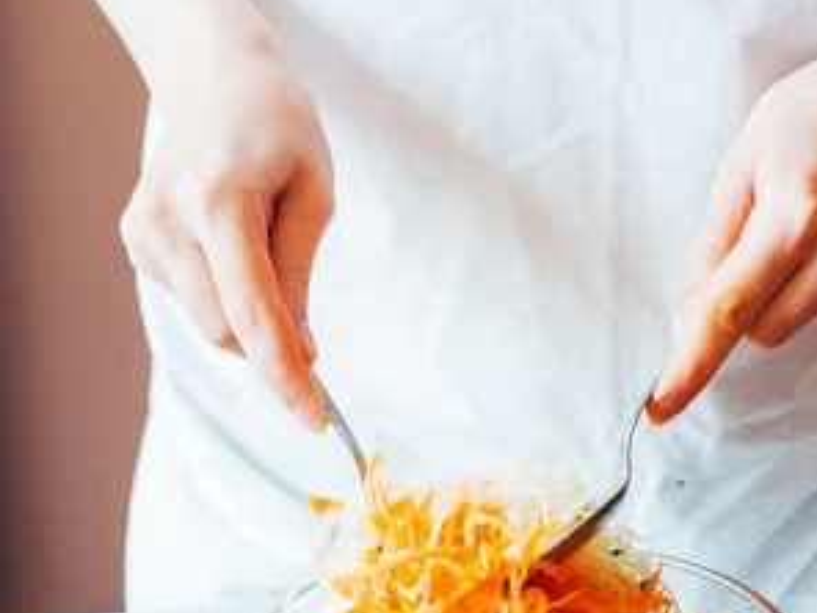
Find the real distance, not the image one, between the point at (605, 67) and the point at (423, 506). [feet] Round it. -> I'd say 1 foot.
Find the real distance, not the image one, between the point at (581, 20) and the metal fork at (611, 501). [feet] Round it. -> I'd say 1 foot.
Distance of the metal fork at (611, 501) from the lens, in feet? Round it. -> Somewhere near 4 feet.
